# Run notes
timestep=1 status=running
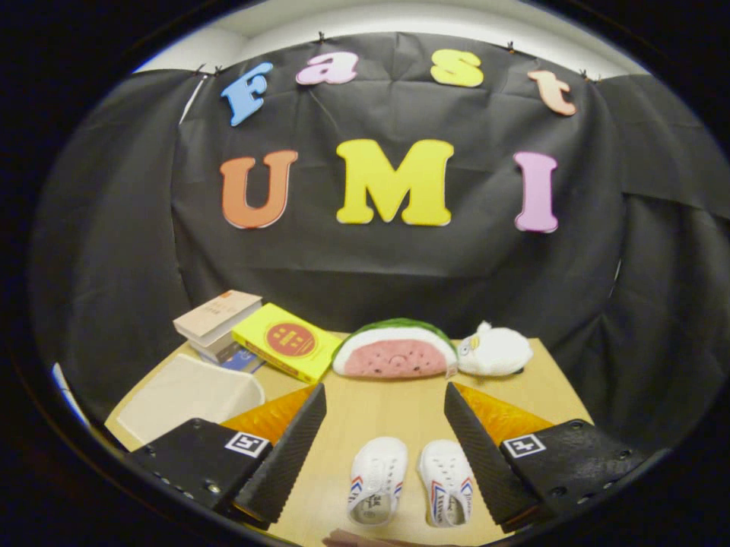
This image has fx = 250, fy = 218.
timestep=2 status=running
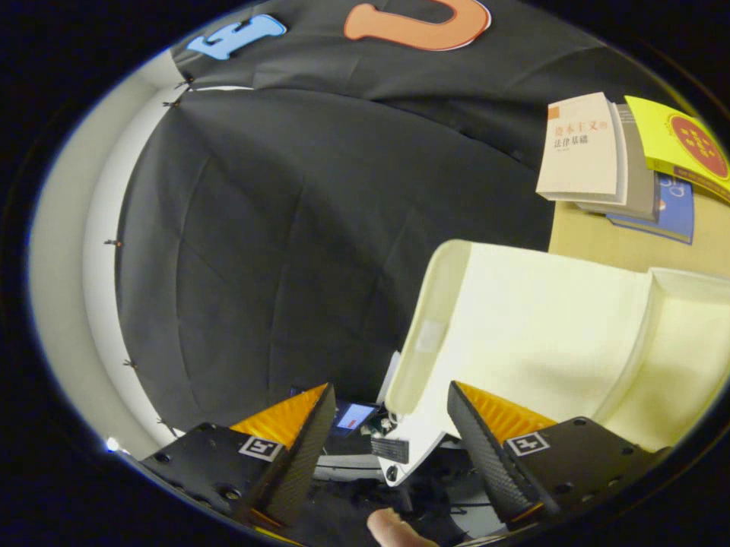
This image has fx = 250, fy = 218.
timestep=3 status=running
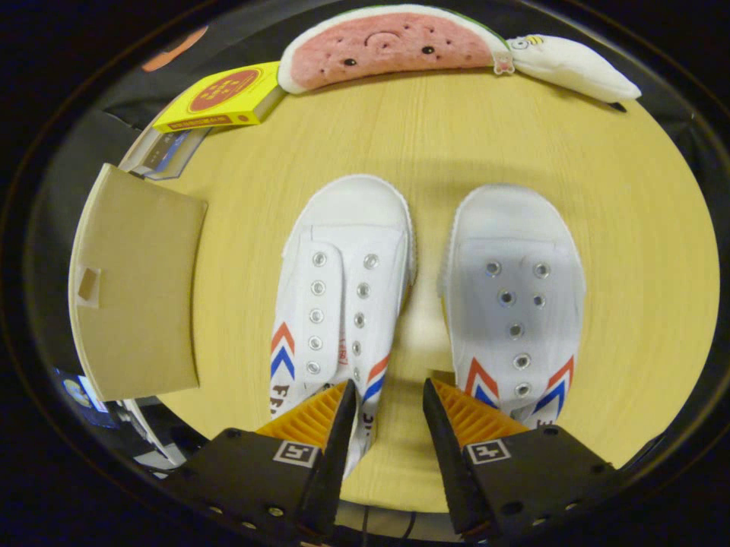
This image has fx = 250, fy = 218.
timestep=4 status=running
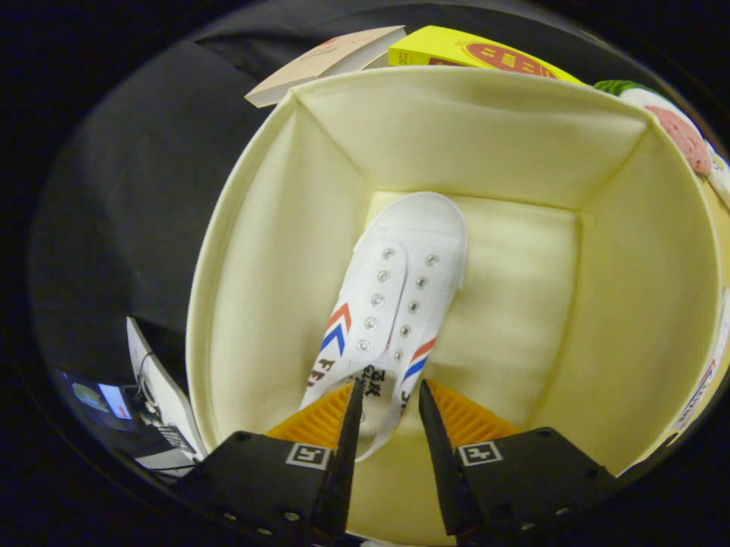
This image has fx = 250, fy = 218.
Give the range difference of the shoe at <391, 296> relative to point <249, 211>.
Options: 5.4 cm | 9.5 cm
5.4 cm
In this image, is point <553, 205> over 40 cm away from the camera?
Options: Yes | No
No
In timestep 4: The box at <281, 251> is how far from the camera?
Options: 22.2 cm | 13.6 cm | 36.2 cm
13.6 cm
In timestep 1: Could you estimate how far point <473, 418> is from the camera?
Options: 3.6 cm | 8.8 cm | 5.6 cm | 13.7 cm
8.8 cm
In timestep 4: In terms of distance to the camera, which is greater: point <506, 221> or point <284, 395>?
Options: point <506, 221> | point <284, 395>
point <506, 221>
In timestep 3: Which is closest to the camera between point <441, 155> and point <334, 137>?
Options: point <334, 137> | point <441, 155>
point <441, 155>
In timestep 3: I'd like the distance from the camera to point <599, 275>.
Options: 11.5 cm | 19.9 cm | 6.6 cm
11.5 cm
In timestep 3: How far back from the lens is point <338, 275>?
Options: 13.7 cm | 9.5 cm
13.7 cm
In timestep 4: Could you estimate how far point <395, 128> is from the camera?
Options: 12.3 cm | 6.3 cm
12.3 cm
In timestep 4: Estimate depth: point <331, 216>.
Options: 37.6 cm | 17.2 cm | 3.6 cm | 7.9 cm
17.2 cm
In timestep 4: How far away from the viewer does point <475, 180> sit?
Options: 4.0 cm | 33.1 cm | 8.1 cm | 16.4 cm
16.4 cm
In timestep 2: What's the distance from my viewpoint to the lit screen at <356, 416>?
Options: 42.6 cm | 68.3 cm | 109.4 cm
68.3 cm
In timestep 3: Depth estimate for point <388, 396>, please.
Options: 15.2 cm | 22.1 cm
15.2 cm
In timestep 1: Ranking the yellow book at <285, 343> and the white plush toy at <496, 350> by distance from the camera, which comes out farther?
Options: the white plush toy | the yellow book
the yellow book
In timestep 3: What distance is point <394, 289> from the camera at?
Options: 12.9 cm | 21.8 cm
12.9 cm
